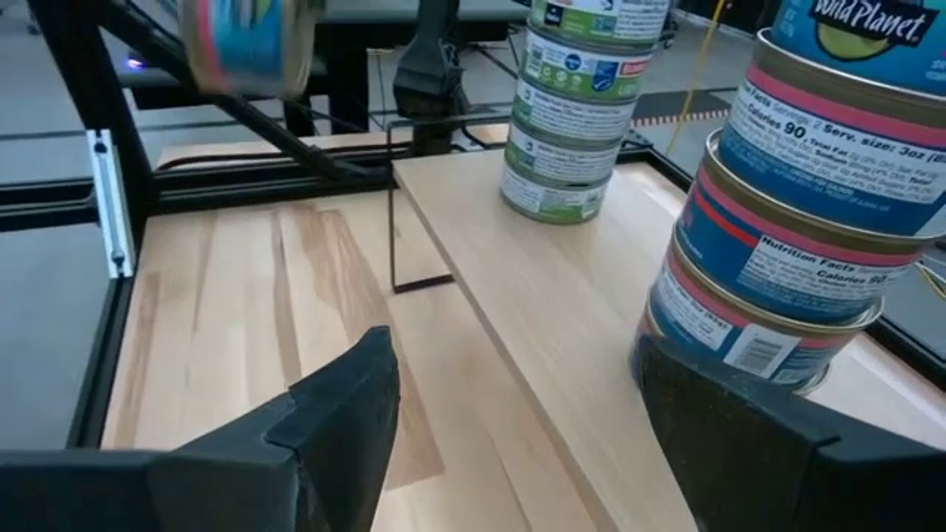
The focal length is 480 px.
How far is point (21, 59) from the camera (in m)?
3.080
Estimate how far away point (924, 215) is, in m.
0.143
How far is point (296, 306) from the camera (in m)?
0.470
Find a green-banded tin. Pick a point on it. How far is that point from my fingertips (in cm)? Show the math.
Where the fingertips would meet: at (526, 351), depth ≈ 10.9 cm
Green-banded tin: at (583, 73), depth ≈ 29.2 cm
Ahead = object depth - fingertip depth = 29.2 - 10.9 = 18.3 cm
Right of the fingertips ≈ 5.2 cm
Down from the fingertips ≈ -13.8 cm
Straight-line distance = √(ahead² + right² + down²) = √(18.3² + 5.2² + (-13.8)²) = 23.5 cm
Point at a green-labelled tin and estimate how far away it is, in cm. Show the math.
Position in the image: (553, 161)
Opposite edges: (505, 145), (612, 166)
Size in pixels = √((612 - 505)² + (166 - 145)²) = 109 px
Actual size ≈ 7.9 cm
Depth = focal length × actual size / size in pixels = 480 × 7.9 / 109 = 34.8 cm
